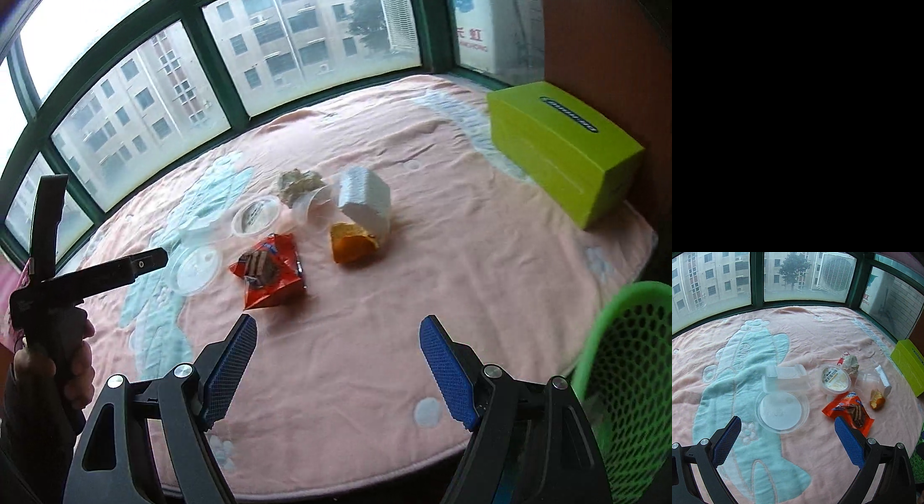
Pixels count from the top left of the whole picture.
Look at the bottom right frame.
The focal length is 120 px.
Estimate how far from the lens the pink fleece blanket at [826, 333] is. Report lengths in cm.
Looks like 37.6 centimetres.

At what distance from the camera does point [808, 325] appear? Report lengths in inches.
Roughly 15.4 inches from the viewpoint.

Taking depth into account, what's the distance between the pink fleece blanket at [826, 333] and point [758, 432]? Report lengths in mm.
I'd say 352 millimetres.

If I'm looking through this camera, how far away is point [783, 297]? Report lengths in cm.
Depth: 49.0 centimetres.

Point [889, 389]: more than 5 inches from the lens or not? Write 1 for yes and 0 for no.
1

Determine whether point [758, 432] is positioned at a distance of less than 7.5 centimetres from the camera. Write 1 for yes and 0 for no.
0

